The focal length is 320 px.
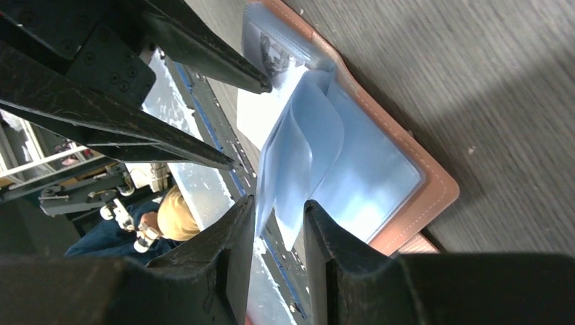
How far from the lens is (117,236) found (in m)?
1.072

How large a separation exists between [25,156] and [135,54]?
4.061 meters

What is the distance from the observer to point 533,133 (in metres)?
0.094

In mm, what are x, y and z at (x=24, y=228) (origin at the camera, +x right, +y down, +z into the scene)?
(-2990, 755, 3489)

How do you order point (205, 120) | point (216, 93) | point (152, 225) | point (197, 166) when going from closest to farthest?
point (216, 93)
point (205, 120)
point (197, 166)
point (152, 225)

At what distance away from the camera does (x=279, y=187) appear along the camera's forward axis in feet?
0.489

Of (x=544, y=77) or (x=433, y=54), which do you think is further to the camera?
(x=433, y=54)

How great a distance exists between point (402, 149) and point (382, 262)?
6.5 cm

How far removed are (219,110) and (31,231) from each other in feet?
14.400

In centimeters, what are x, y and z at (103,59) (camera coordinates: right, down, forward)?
(-9.7, -5.4, 16.4)

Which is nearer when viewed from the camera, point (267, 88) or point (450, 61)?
point (450, 61)

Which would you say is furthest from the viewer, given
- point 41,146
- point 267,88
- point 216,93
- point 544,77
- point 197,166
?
point 41,146

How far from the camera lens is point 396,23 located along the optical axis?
11.8 cm

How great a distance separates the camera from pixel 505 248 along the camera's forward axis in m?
0.115

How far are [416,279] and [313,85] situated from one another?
119mm

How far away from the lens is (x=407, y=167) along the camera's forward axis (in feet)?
0.410

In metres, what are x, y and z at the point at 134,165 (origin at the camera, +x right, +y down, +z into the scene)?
(-0.486, 0.008, 0.992)

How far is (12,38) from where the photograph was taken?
13.1cm

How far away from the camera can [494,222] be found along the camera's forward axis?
4.53 inches

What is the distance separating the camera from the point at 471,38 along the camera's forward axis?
98 millimetres

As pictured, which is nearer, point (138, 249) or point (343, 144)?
point (343, 144)

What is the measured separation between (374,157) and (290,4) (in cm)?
9.2

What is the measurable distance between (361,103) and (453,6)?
0.050 metres
